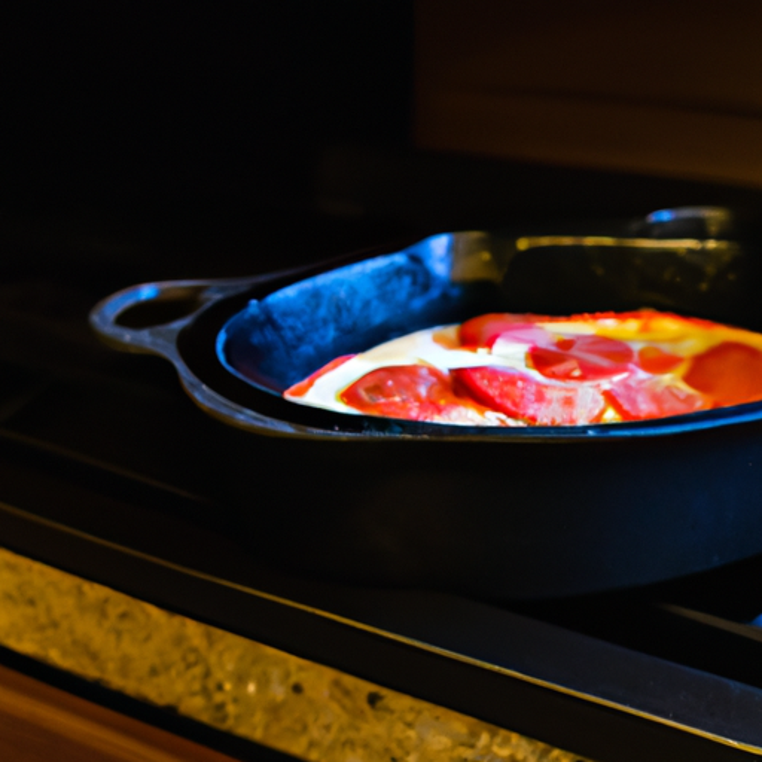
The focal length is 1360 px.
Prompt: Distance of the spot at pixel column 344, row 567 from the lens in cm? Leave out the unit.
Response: 41.8

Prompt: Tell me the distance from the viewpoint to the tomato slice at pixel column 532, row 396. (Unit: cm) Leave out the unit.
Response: 45.5

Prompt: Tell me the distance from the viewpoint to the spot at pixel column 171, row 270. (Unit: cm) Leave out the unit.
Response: 61.7

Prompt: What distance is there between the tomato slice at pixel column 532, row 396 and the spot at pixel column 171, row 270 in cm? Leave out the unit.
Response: 22.4

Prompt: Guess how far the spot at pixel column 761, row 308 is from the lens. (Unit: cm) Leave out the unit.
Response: 54.4

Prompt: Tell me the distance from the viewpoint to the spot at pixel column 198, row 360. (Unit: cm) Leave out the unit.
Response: 42.9

